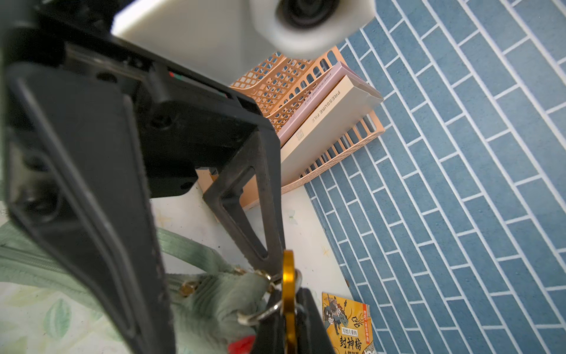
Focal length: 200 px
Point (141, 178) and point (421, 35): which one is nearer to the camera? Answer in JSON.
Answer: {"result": "point (141, 178)"}
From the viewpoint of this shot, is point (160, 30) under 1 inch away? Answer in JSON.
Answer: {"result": false}
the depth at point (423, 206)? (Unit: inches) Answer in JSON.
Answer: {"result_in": 19.0}
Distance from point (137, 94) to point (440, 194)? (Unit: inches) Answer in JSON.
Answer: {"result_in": 22.3}
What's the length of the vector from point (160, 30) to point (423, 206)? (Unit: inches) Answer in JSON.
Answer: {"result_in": 22.4}
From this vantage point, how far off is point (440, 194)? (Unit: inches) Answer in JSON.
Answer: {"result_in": 18.0}
